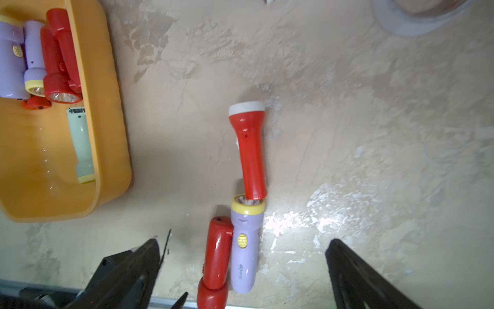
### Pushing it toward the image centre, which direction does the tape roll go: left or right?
Left.

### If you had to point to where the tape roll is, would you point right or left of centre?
Right.

